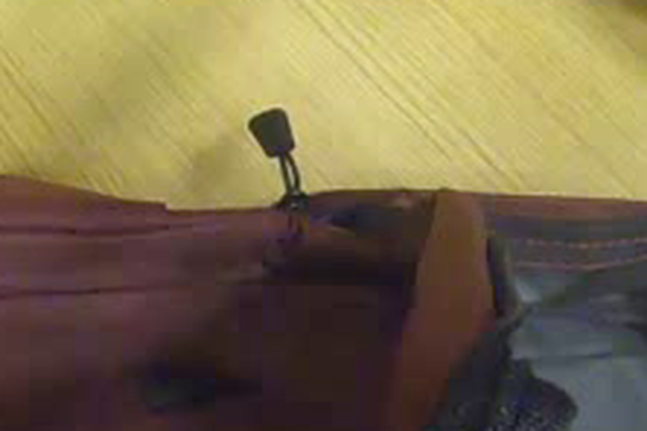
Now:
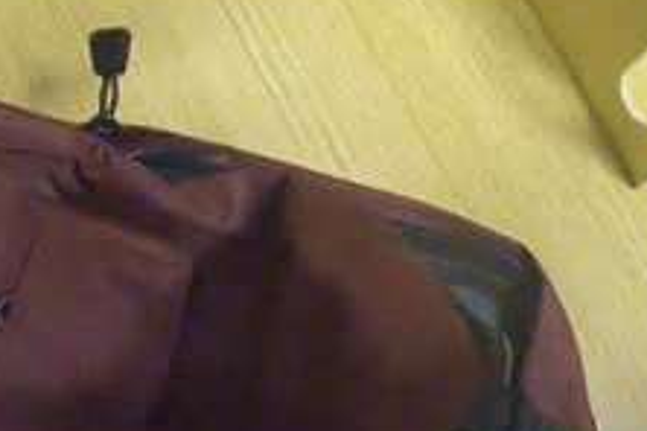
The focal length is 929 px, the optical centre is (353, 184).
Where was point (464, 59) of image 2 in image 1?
[571, 31]
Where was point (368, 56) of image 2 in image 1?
[483, 51]
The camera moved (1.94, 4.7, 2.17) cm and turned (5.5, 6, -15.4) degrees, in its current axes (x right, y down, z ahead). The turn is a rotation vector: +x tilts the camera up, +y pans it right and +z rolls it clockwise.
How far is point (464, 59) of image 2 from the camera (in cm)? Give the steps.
Match in image 1: (571, 31)
Lens distortion: too large to triangulate
Depth by eye ≈ 40.7 cm
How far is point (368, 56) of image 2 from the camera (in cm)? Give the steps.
Match in image 1: (483, 51)
Lens distortion: too large to triangulate
Depth by eye ≈ 39.8 cm
